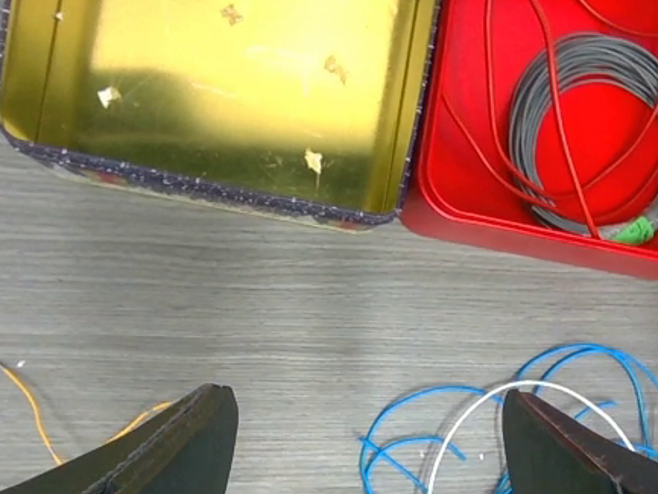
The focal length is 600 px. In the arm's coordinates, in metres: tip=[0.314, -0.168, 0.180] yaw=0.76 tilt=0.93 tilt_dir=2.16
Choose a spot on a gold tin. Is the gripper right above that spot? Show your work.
Gold tin: pixel (260, 85)
Going straight down, the gripper lands at: (301, 377)
Offset right in the image ≈ -0.023 m
Offset up in the image ≈ 0.145 m
Image right, in the arm's axes = (cos(yaw), sin(yaw)) = (cos(0.76), sin(0.76)) = (0.725, 0.689)
Image up, in the arm's axes = (-sin(yaw), cos(yaw)) = (-0.689, 0.725)
Move = offset right × image right + offset up × image up = -0.023 × (0.725, 0.689) + 0.145 × (-0.689, 0.725) = (-0.117, 0.089) m
Goal = tip + move = (0.314, -0.168) + (-0.117, 0.089) = (0.197, -0.079) m
Distance to move = √((-0.117)² + 0.089²) = 0.147 m
Lined up (within 0.02 m)? 0.147 ≥ 0.02, so no
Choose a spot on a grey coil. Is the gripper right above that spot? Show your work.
Grey coil: pixel (590, 58)
Going straight down, the gripper lands at: (301, 377)
Offset right in the image ≈ 0.157 m
Offset up in the image ≈ 0.177 m
Image right, in the arm's axes = (cos(yaw), sin(yaw)) = (cos(0.76), sin(0.76)) = (0.725, 0.689)
Image up, in the arm's axes = (-sin(yaw), cos(yaw)) = (-0.689, 0.725)
Move = offset right × image right + offset up × image up = 0.157 × (0.725, 0.689) + 0.177 × (-0.689, 0.725) = (-0.008, 0.236) m
Goal = tip + move = (0.314, -0.168) + (-0.008, 0.236) = (0.306, 0.068) m
Distance to move = √((-0.008)² + 0.236²) = 0.236 m
Lined up (within 0.02 m)? 0.236 ≥ 0.02, so no
